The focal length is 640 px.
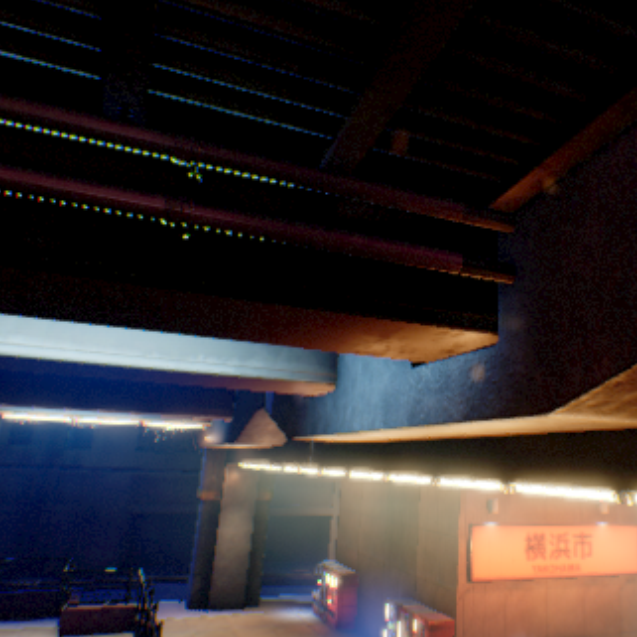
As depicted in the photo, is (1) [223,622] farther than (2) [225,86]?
Yes

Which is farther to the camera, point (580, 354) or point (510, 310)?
point (510, 310)

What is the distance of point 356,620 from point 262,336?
23.1m

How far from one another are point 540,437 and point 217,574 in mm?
25649

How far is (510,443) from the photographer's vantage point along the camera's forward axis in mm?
8276

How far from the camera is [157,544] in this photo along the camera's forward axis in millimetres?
43790

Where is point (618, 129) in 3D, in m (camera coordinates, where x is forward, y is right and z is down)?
(4.71, 2.43, -1.53)

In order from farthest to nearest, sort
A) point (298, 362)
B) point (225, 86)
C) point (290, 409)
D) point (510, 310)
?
point (290, 409)
point (298, 362)
point (510, 310)
point (225, 86)

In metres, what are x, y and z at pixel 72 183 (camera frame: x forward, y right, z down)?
(5.07, -1.74, -1.01)

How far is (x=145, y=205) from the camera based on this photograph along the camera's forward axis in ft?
17.0

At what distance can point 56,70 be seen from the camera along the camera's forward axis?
18.0 feet

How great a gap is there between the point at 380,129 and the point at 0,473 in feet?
131

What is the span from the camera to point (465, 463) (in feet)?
30.9

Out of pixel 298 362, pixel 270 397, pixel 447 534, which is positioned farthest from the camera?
pixel 447 534

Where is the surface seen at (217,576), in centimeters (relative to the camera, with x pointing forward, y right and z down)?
(3033, -406, 1127)

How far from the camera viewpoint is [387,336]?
674 cm

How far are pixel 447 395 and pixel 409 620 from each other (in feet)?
51.2

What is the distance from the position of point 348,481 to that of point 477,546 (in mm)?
11342

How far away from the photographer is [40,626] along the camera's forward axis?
90.4 ft

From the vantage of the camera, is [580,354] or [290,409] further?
[290,409]

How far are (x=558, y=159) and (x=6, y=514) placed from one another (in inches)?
1641

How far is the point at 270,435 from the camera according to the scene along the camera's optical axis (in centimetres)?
2023

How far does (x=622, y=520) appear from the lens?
69.3ft
